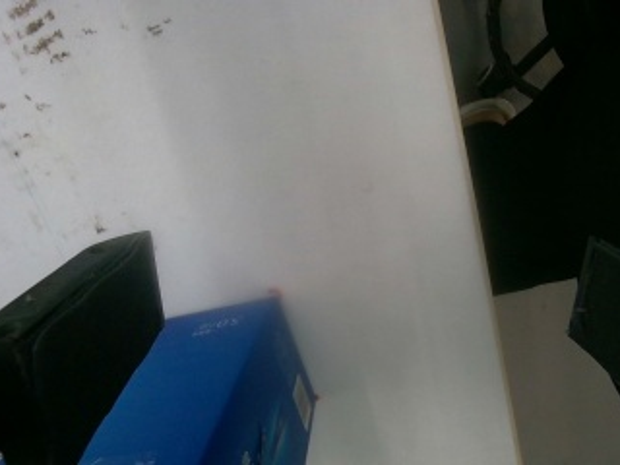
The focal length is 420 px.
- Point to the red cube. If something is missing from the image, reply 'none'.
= none
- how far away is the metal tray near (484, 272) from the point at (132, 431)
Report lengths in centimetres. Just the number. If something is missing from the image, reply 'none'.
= none
